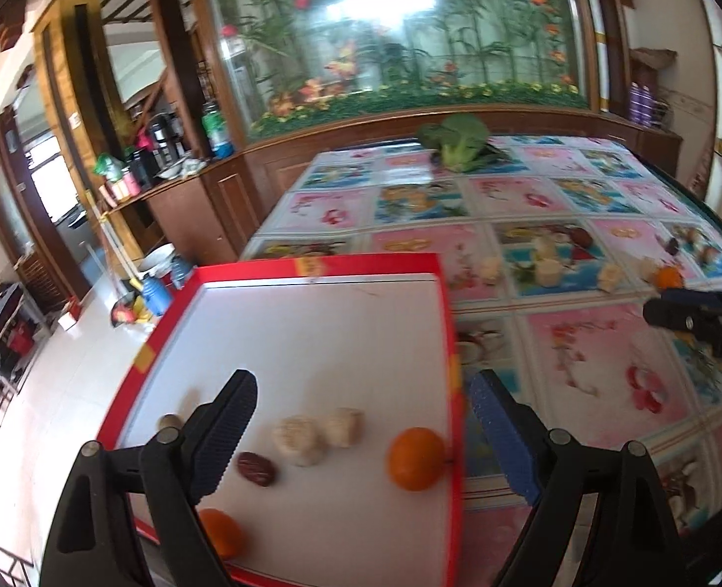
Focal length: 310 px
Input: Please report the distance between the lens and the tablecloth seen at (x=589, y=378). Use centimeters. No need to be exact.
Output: 17 cm.
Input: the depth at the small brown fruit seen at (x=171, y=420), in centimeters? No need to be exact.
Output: 17 cm.
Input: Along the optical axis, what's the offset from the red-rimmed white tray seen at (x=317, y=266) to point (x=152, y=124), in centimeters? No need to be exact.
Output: 95 cm.
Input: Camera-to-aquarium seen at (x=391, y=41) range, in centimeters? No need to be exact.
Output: 98 cm.
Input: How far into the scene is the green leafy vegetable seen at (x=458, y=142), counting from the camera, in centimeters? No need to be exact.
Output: 44 cm.
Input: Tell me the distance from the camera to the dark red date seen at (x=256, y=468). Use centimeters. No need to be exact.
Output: 15 cm.
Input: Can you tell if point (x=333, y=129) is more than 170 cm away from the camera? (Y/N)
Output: N.
